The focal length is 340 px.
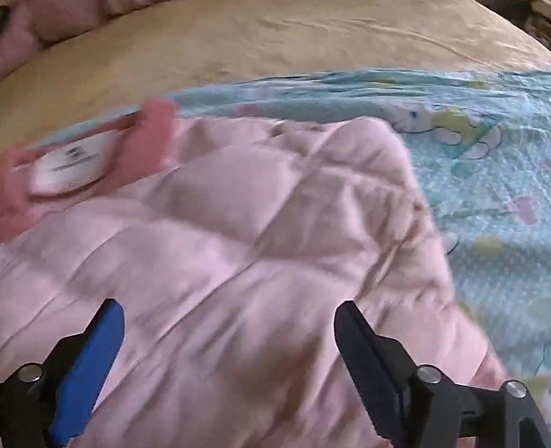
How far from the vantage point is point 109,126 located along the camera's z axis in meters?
0.303

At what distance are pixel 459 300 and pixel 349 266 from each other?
0.084 m

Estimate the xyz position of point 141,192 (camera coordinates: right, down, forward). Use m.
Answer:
(-0.082, -0.020, 0.194)

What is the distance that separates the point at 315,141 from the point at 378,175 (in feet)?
0.150

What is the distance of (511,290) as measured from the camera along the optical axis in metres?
0.169

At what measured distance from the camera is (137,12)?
0.858 meters

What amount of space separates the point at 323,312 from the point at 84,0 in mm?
1234

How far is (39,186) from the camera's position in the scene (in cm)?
26.1

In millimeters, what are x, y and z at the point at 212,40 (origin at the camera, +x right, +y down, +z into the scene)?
(-99, -314, 506)

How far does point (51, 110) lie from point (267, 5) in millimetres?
491

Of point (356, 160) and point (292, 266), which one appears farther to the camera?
point (356, 160)

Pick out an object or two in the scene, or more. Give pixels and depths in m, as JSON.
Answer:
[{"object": "jacket", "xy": [209, 265], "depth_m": 0.158}]

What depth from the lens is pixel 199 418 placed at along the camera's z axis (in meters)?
0.116

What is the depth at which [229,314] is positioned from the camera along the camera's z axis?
0.462 feet

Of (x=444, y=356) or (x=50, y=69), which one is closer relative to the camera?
(x=444, y=356)

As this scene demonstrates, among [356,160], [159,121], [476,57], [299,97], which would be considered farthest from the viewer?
[476,57]

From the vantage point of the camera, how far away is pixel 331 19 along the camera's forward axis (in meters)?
0.501

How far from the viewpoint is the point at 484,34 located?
16.34 inches
